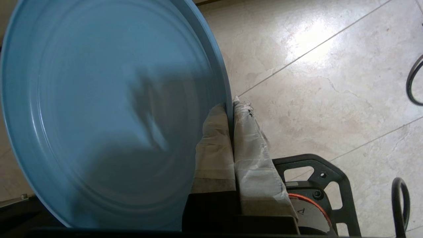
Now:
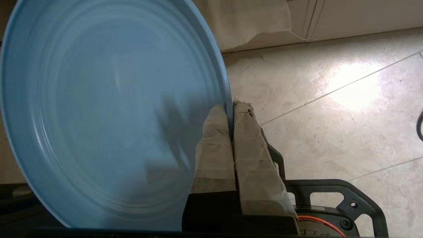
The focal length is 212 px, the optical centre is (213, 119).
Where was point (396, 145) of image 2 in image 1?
[384, 112]
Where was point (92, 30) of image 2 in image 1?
out of view
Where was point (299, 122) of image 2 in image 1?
[269, 97]
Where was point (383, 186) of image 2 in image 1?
[370, 161]
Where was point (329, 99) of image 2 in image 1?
[303, 64]
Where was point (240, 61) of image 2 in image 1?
hidden
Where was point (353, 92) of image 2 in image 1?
[331, 51]
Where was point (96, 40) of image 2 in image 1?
out of view
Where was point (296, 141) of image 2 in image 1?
[267, 122]
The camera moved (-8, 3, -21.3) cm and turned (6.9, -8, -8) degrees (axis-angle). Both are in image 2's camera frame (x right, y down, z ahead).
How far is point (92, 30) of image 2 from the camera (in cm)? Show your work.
Match in image 1: out of view, so can't triangulate
Depth: about 15.5 cm
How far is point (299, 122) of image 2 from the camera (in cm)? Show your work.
Match in image 1: (269, 97)
Lens distortion: small
Without the rotation = (269, 97) rotated by (-6.9, 8, 8) degrees = (303, 133)
Disparity in y = 133 - 122 = 11 px
Pixels from centre = 133 - 119 = 14 px
Depth = (focal length * move down - pixels from centre * move ahead) / disparity = (212 * 3 - 14 * (-21.3)) / 11 = (636 - (-298.2)) / 11 = 934.2 / 11 = 84.9 cm
